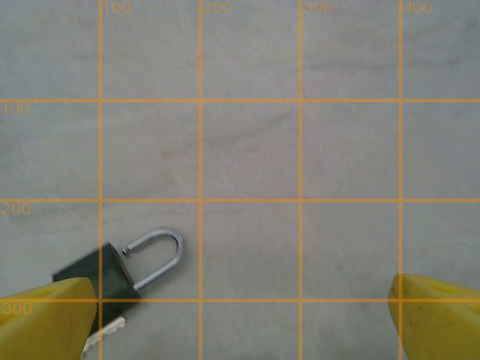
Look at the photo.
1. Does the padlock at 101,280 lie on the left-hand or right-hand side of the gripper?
left
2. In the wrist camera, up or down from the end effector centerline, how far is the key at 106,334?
down 4.5 centimeters
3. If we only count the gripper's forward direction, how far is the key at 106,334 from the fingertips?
1.8 centimeters
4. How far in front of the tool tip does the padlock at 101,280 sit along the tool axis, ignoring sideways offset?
2.9 centimeters
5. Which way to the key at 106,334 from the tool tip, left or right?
left
